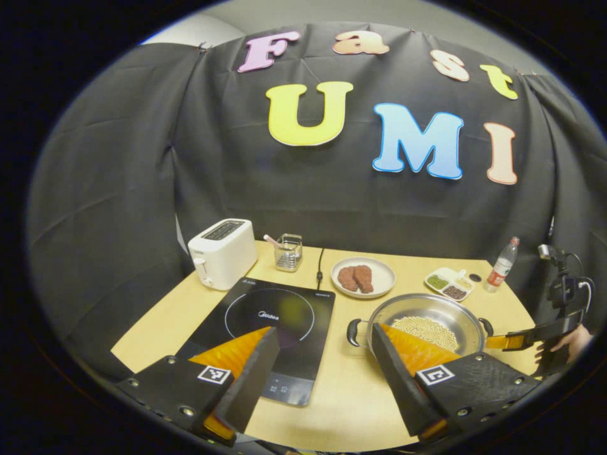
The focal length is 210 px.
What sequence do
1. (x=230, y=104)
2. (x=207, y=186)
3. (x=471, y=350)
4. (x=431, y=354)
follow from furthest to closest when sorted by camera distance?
1. (x=207, y=186)
2. (x=230, y=104)
3. (x=471, y=350)
4. (x=431, y=354)

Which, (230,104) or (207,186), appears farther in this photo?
(207,186)

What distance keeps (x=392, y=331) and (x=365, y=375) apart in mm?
310

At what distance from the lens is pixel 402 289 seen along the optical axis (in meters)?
0.565

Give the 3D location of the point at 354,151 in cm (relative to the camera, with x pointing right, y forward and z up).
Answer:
(18.8, 70.8, 33.1)

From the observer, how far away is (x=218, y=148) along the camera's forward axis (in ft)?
2.696

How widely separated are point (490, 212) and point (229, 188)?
123.3cm

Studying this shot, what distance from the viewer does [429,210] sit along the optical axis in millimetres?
720

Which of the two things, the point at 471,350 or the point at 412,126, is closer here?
the point at 471,350

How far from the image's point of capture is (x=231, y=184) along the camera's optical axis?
2.887 feet

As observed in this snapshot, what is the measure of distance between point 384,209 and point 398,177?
15.9 cm

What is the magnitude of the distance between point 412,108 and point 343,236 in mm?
694

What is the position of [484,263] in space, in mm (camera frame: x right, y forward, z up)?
(834, 641, -191)

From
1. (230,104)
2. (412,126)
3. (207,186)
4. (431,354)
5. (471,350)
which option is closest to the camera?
(431,354)

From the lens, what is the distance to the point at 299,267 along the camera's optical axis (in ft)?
2.390

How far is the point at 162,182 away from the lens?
0.803 meters

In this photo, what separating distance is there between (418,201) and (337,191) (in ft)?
1.115

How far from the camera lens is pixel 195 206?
0.978 metres

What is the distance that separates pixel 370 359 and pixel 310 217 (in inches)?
25.91

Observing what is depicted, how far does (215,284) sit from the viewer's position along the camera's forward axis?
584mm

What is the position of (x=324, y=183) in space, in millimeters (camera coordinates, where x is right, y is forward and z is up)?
(82, 789, 200)

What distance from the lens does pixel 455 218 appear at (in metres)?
0.694
